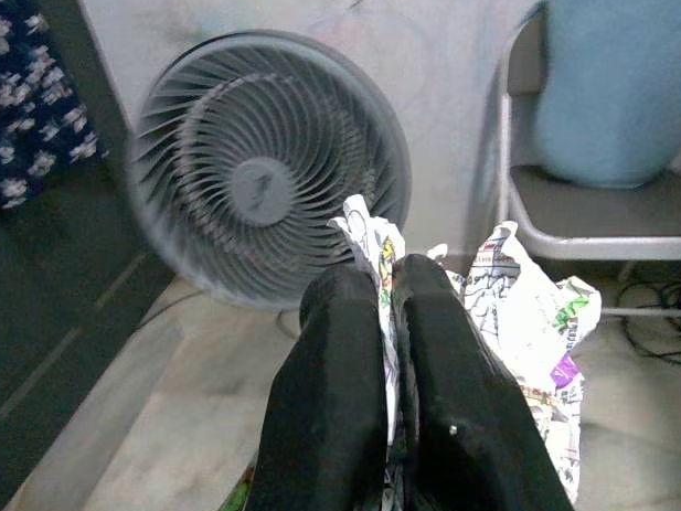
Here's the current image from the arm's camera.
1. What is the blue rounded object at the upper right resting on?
It is resting on the seat of a chair with a metal frame.
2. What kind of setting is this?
It is an indoor space with a pale, stained floor and a light-coloured wall.
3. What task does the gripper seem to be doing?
Picking up a crumpled printed wrapper
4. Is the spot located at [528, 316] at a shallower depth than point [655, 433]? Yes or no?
Yes
